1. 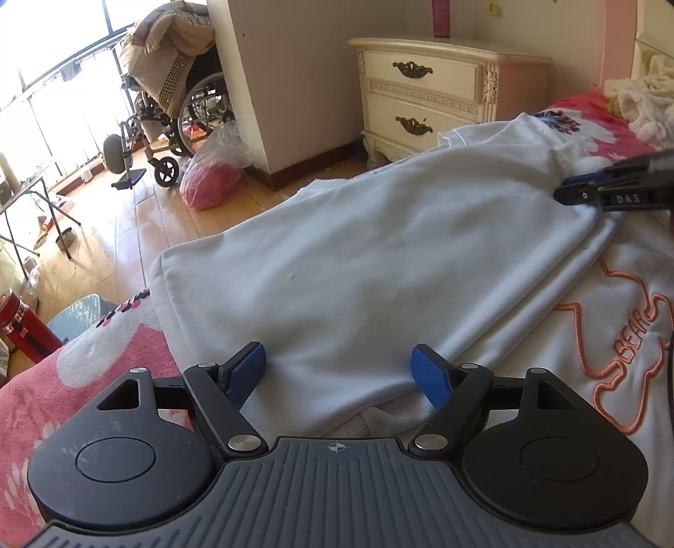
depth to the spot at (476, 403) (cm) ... 7.4
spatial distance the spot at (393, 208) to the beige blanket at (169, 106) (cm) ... 131.6
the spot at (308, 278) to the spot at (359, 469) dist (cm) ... 14.4
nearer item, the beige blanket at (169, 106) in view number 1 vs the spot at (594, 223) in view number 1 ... spot at (594, 223) in view number 1
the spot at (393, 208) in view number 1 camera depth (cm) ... 22.7
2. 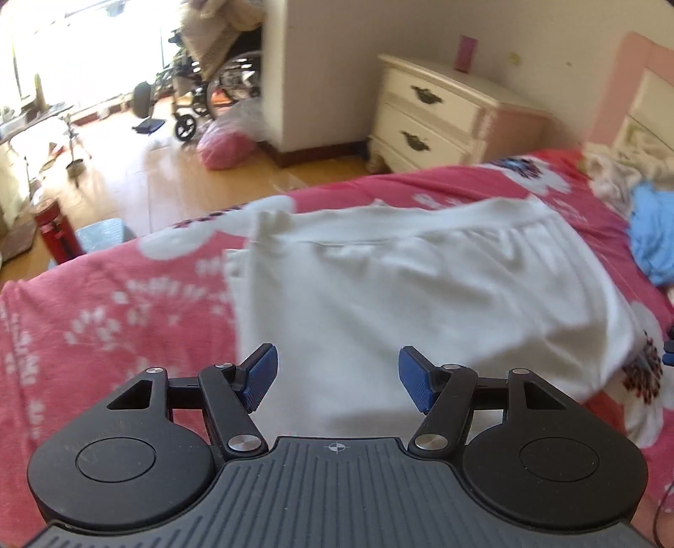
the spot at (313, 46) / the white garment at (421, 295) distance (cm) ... 121.5
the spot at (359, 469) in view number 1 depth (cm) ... 5.4
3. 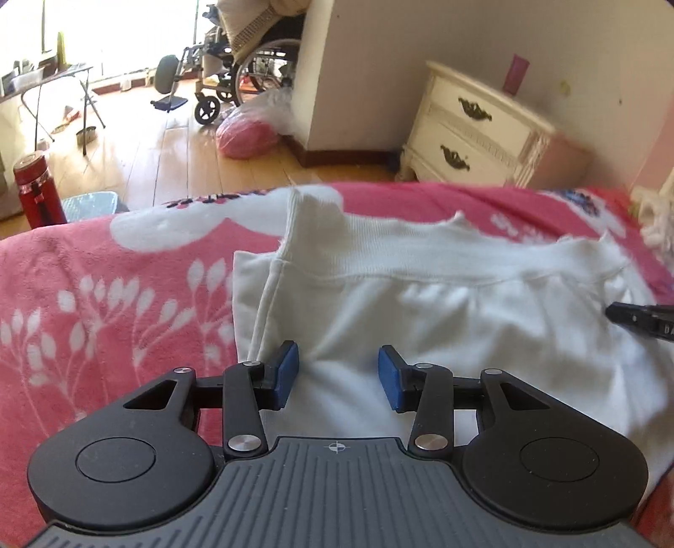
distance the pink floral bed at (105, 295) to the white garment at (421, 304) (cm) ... 20.0
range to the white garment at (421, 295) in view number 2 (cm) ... 28.5
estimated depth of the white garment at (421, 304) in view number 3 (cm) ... 18.8
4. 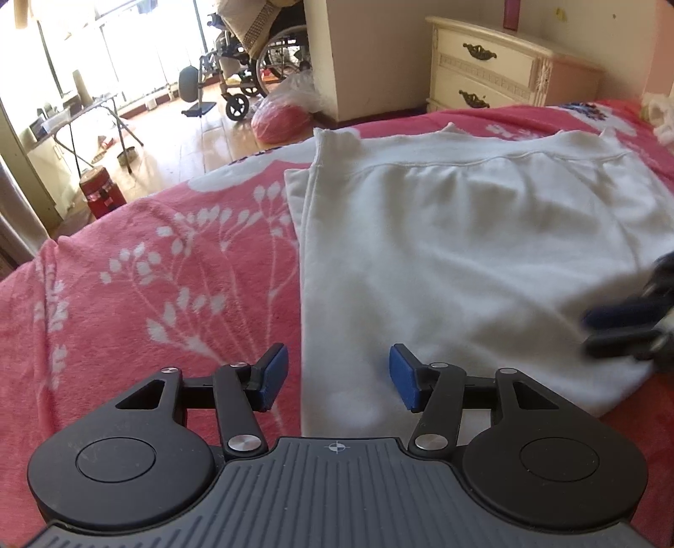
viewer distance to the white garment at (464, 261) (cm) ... 19.6
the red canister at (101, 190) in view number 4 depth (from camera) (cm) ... 48.7
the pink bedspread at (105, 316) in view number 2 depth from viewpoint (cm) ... 24.7
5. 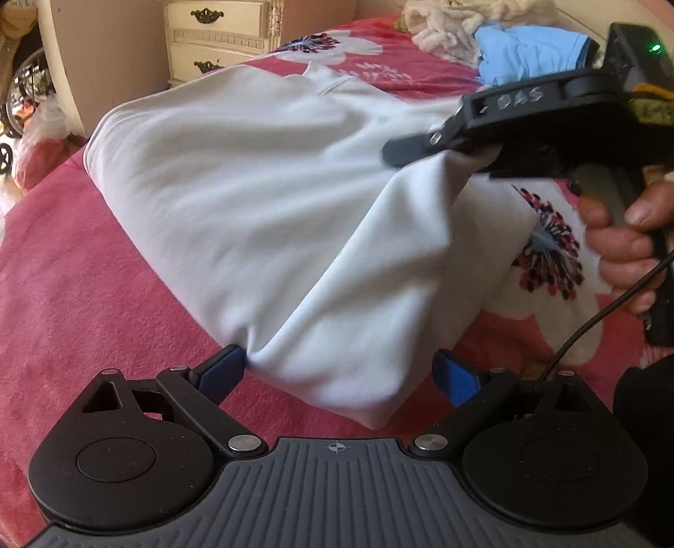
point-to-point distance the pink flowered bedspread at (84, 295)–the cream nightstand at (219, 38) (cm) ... 89.5
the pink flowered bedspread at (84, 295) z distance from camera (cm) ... 16.8
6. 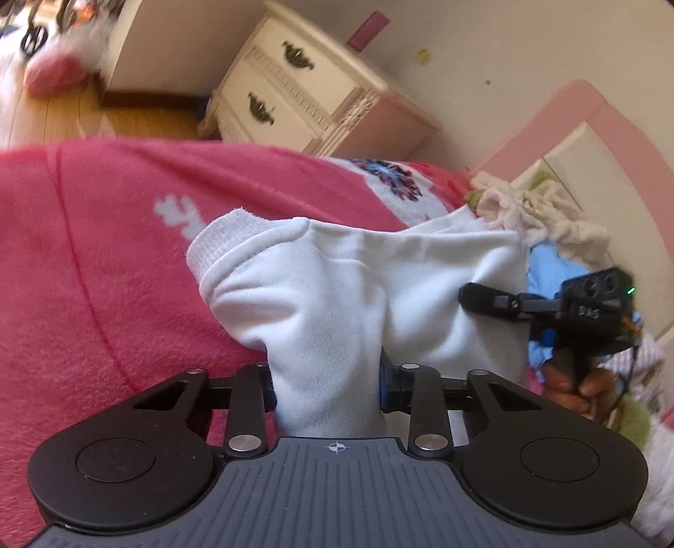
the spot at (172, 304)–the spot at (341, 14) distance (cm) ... 135.7
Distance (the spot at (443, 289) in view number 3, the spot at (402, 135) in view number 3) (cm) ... 131.7
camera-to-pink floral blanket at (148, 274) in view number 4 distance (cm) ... 22.5
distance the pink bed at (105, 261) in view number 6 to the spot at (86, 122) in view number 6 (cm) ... 101.3
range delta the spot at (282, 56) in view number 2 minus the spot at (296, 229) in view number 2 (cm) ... 68.8
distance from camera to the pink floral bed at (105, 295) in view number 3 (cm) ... 16.0
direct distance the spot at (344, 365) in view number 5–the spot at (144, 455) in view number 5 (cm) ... 8.5
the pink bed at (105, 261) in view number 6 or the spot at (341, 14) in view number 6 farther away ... spot at (341, 14) in view number 6
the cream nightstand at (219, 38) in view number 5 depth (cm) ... 67.9
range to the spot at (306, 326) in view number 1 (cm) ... 16.6
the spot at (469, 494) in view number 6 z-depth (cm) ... 4.7
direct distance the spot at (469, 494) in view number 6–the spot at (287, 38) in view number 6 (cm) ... 94.8
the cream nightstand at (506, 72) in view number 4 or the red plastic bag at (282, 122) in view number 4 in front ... cream nightstand
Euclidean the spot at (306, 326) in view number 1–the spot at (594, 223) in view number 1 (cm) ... 24.1
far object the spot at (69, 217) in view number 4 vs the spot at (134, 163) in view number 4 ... spot at (134, 163) in view number 4
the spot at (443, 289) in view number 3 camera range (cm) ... 19.7
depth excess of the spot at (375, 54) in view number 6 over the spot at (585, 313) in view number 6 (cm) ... 79.7
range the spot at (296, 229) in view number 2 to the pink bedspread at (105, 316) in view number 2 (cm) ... 22.2
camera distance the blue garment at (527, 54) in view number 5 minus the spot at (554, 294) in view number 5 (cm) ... 10.3
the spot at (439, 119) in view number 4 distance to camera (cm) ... 36.0
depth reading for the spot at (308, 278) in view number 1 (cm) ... 19.1
